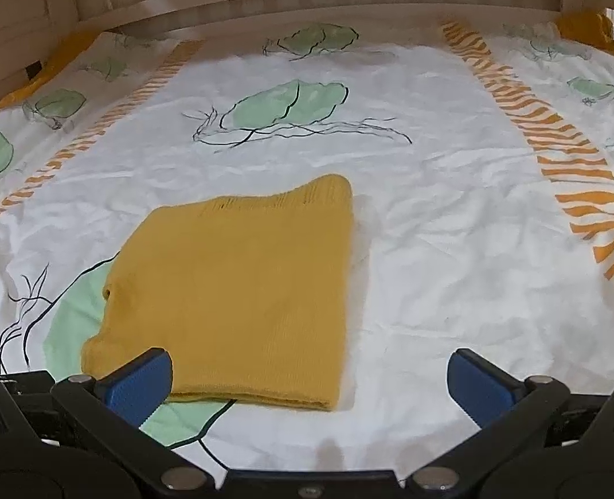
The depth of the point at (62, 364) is three hundred four millimetres.
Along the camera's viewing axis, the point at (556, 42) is nine hundred twenty-five millimetres out.
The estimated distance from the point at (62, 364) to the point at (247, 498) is three hundred twenty-two millimetres.
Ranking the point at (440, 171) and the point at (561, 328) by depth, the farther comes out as the point at (440, 171).
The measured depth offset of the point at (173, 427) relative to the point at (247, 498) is two hundred nine millimetres.
